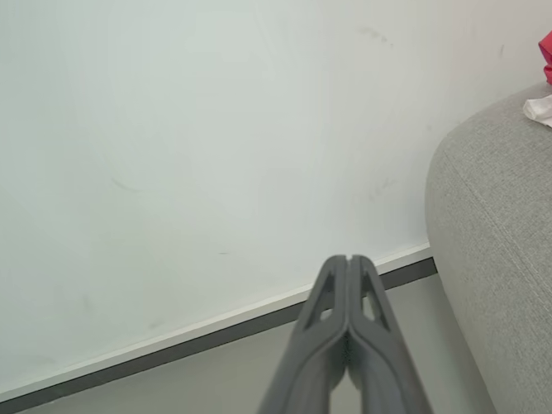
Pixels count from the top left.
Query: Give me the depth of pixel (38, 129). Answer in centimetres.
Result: around 63.3 cm
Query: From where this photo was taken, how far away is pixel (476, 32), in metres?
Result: around 0.519 m
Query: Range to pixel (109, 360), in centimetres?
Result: around 85.3 cm
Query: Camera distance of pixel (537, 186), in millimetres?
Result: around 281 mm
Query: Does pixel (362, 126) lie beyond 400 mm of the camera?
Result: yes
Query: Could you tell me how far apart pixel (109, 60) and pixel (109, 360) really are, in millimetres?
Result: around 582 mm
